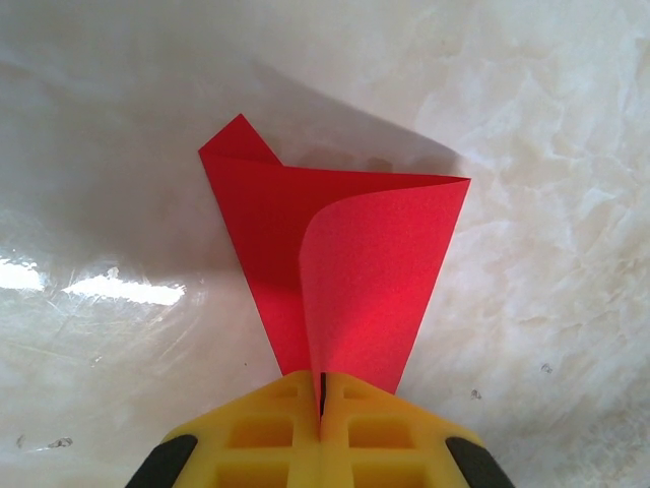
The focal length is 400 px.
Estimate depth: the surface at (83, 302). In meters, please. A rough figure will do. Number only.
0.10
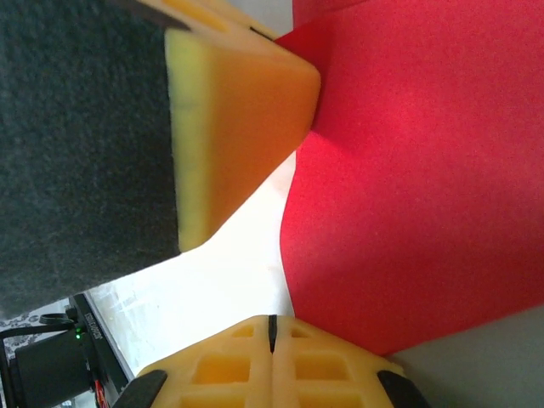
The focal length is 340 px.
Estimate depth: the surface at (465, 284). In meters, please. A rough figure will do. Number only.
0.06
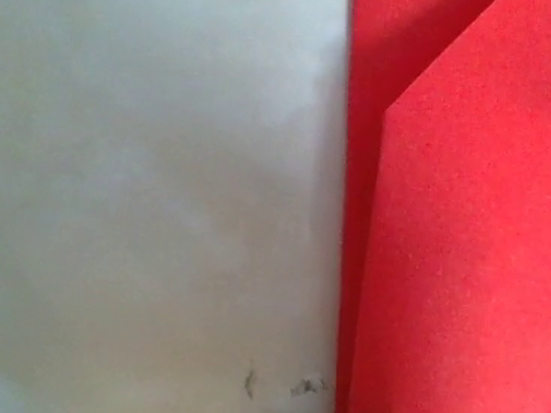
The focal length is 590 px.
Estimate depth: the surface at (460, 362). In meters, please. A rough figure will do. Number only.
0.09
